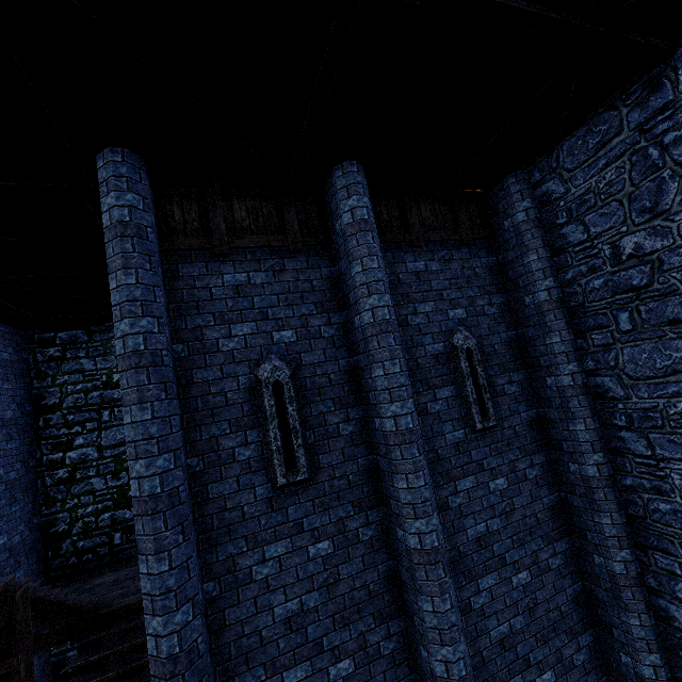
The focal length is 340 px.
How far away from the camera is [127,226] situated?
3.88 meters

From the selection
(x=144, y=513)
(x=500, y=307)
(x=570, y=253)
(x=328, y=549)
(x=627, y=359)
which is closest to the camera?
(x=144, y=513)

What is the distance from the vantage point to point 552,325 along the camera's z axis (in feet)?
19.4

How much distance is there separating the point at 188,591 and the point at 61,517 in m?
8.92

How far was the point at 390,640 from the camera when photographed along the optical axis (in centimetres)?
475

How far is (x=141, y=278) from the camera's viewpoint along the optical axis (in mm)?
3832

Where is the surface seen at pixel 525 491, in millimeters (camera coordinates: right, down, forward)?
(3217, 2624, 5934)

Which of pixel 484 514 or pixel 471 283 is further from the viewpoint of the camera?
pixel 471 283

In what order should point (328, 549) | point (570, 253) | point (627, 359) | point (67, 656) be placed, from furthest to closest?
point (67, 656), point (570, 253), point (627, 359), point (328, 549)

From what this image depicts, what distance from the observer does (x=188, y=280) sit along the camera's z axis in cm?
478

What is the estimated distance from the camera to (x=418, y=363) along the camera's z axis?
5.71m

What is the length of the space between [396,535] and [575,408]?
12.0 ft

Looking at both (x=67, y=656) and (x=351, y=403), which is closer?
(x=351, y=403)

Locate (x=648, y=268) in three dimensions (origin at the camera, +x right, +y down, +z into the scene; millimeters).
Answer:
(4304, -1022, 4773)

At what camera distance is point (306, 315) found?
524 centimetres

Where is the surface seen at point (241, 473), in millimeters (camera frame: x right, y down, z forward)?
(-1325, 1764, 4535)

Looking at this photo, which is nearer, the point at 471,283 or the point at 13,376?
the point at 471,283

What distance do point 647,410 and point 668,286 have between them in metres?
1.82

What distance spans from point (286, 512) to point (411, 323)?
348 cm

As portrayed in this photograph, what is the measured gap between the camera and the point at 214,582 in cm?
421

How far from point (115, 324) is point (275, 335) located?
6.50 ft

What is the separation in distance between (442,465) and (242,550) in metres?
3.20

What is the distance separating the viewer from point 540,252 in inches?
237
